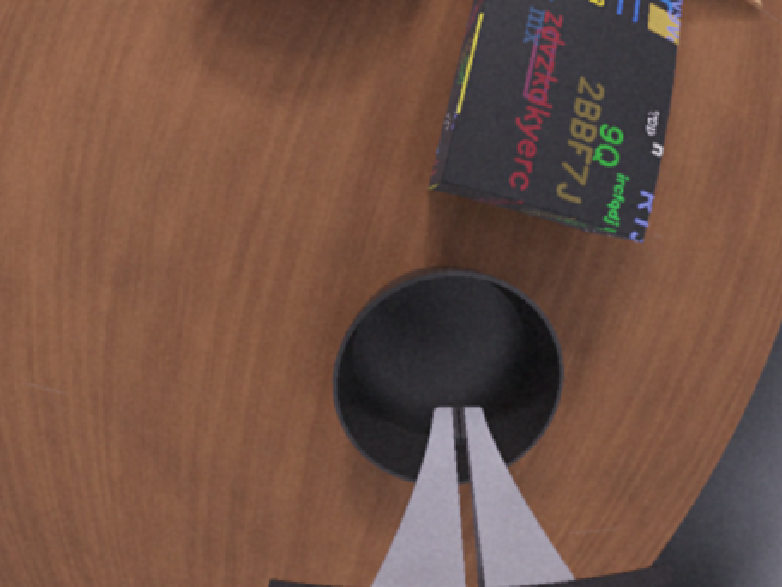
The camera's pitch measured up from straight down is 11°.
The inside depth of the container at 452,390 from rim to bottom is 1.5 inches.
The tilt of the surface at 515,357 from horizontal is 0°.
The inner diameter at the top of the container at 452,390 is 3.7 inches.
